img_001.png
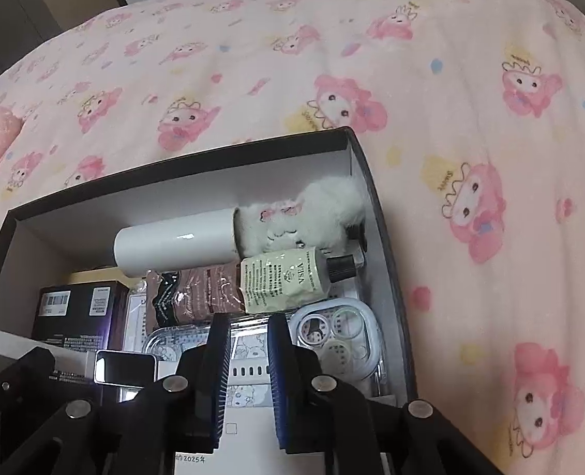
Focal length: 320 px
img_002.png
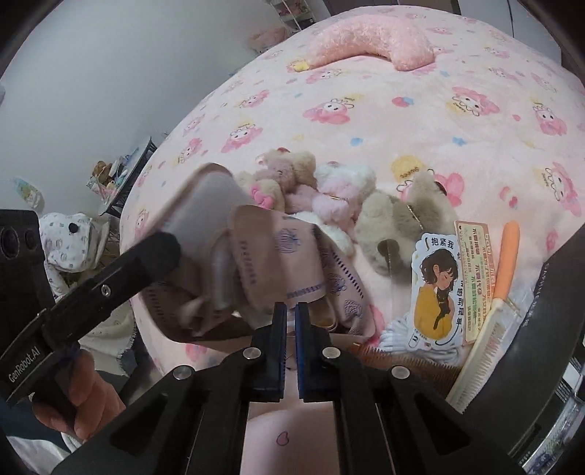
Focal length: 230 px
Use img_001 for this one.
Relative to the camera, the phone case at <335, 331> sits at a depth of 174 mm.
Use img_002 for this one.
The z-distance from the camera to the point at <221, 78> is 1448 mm.
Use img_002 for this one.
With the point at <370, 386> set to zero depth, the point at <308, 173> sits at 185 mm.
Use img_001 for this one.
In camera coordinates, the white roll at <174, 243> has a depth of 213 mm.
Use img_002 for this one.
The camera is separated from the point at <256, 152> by 345 mm.
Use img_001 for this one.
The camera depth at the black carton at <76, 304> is 217 mm.
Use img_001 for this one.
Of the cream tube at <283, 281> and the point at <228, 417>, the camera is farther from the cream tube at <283, 281>.
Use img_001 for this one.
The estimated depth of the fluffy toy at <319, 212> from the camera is 201 mm.
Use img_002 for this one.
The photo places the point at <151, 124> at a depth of 1361 mm.
